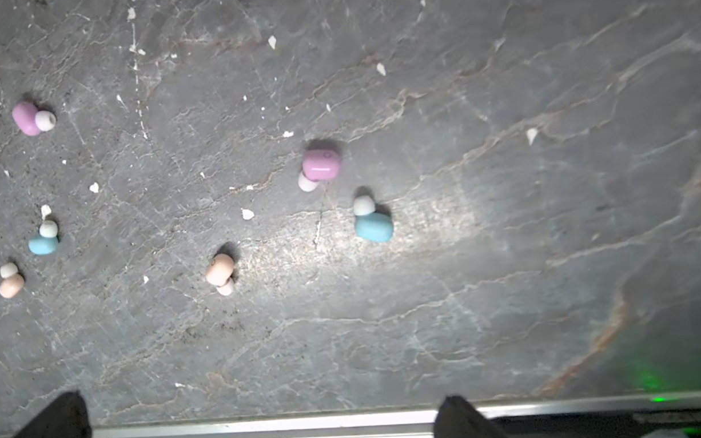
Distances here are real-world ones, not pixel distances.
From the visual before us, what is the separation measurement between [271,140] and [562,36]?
14.7 cm

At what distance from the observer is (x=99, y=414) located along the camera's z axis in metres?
0.316

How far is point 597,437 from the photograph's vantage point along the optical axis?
0.270 metres

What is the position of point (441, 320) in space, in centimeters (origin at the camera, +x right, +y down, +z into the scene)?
(5.1, 5.7, 25.7)

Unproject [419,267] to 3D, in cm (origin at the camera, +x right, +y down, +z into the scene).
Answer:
(3.7, 2.6, 24.4)

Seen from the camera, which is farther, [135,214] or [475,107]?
[135,214]

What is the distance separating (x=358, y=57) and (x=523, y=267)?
0.464 ft

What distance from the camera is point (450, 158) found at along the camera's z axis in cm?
22.0

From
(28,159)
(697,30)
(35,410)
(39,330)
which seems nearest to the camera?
(697,30)

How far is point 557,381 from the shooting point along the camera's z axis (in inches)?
10.51

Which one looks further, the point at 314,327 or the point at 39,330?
the point at 39,330

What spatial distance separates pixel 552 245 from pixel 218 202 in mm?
189

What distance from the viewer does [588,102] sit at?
0.208 metres

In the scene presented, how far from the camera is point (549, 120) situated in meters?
0.211

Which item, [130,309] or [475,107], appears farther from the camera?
[130,309]

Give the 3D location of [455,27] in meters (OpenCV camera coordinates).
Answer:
(0.048, -0.087, 0.196)

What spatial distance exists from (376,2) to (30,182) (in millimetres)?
260

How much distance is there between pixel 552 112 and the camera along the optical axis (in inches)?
8.26

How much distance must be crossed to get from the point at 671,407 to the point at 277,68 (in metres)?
0.279

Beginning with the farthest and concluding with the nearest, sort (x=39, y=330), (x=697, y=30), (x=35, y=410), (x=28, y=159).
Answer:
(x=35, y=410) > (x=39, y=330) > (x=28, y=159) > (x=697, y=30)

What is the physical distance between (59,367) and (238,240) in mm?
222

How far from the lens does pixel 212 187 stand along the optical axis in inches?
9.11

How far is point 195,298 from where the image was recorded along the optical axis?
0.864 feet
